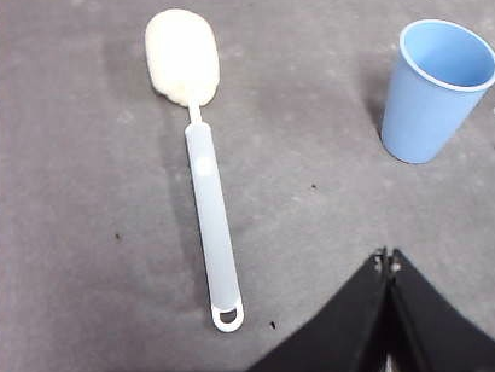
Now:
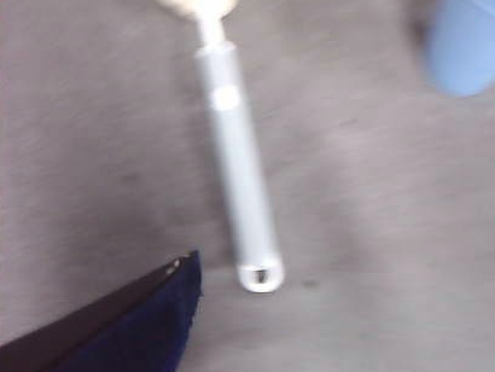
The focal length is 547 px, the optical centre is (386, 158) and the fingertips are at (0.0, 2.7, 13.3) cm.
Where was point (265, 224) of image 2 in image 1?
[232, 272]
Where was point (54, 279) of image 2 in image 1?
[44, 322]
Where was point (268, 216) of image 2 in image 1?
[235, 265]
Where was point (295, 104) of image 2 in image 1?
[266, 172]
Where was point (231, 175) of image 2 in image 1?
[204, 230]
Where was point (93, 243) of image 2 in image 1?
[80, 291]
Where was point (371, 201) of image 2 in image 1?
[329, 252]
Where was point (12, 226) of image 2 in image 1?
[10, 279]
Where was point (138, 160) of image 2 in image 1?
[124, 221]
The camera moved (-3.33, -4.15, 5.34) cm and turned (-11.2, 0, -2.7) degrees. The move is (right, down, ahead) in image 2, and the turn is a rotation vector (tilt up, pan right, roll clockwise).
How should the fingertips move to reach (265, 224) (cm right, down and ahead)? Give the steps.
Match in image 1: (232, 272)
Lens distortion: small
With the camera's turn undone = (232, 272) rotated by (11.2, 0, 2.7) degrees = (232, 156)
Disparity in y = 156 − 224 = -68 px
Pixels from centre = 156 − 158 = -2 px
Depth = (focal length × move down − pixels from centre × move ahead) / disparity = (547 × (-4.15) − (-2) × 5.34) / (-68) = (-2270.05 − (-10.68)) / (-68) = -2259.37 / (-68) = 33.2 cm
Right of the camera = (x − centre x) × depth / focal length = (265 − 386) × 33.2 / 547 = -7.3 cm
Down from the camera = (y − centre y) × depth / focal length = (224 − 158) × 33.2 / 547 = 4.0 cm
From the fingertips = (right, down, depth) − fingertips = (-7.3, 4.0, 33.2) − (0.0, 2.7, 13.3) = (-7.3, 1.3, 19.9) cm
Is that point where the fingertips would close? no
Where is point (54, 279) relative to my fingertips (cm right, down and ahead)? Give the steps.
Match in image 1: (44, 322)
Lens distortion: small
With the camera's turn undone = (44, 322) rotated by (11.2, 0, 2.7) degrees = (51, 195)
Disparity in y = 195 − 279 = -84 px
Pixels from centre = 195 − 158 = 37 px
Depth = (focal length × move down − pixels from centre × move ahead) / disparity = (547 × (-4.15) − 37 × 5.34) / (-84) = (-2270.05 − 197.58) / (-84) = -2467.63 / (-84) = 29.4 cm
Right of the camera = (x − centre x) × depth / focal length = (54 − 386) × 29.4 / 547 = -17.8 cm
Down from the camera = (y − centre y) × depth / focal length = (279 − 158) × 29.4 / 547 = 6.5 cm
From the fingertips = (right, down, depth) − fingertips = (-17.8, 6.5, 29.4) − (0.0, 2.7, 13.3) = (-17.8, 3.8, 16.1) cm
Is that point where the fingertips would close? no
